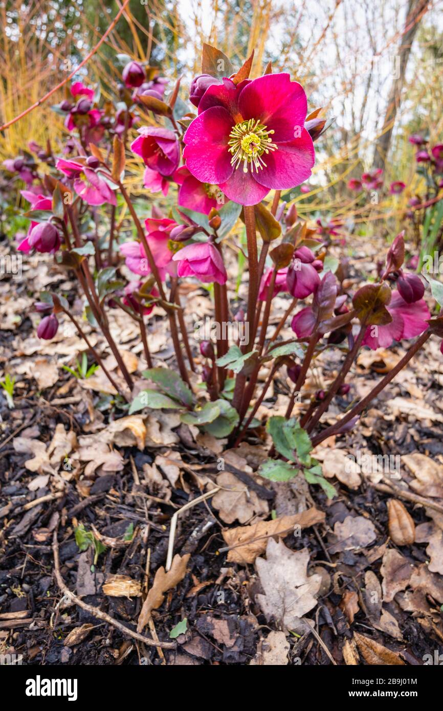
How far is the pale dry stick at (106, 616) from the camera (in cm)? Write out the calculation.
Edge pixels: (53, 531), (175, 649)
Actual size ~ 12.1 cm
Apparent size = sqrt((175 - 53)**2 + (649 - 531)**2) = 170 px
Focal length ~ 420 px
Depth = focal length * actual size / apparent size = 420 * 12.1 / 170 = 29.9 cm
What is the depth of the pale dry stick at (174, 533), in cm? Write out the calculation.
Edge pixels: (218, 486), (165, 569)
Actual size ~ 8.3 cm
Apparent size = sqrt((218 - 165)**2 + (569 - 486)**2) = 98 px
Depth = focal length * actual size / apparent size = 420 * 8.3 / 98 = 35.6 cm
